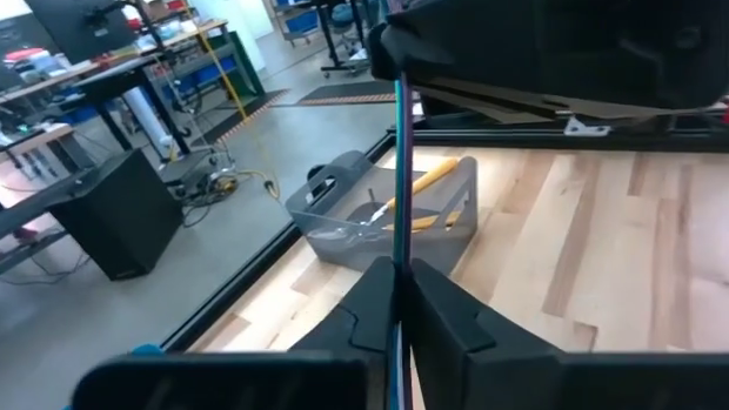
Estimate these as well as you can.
The thin teal handle at pixel (399, 244) has a depth from the camera of 0.3 feet.
From where the picture was taken, pixel (448, 314) is about 0.2 feet away.
Along the camera's viewing axis, pixel (179, 74) is 11.5 feet out.
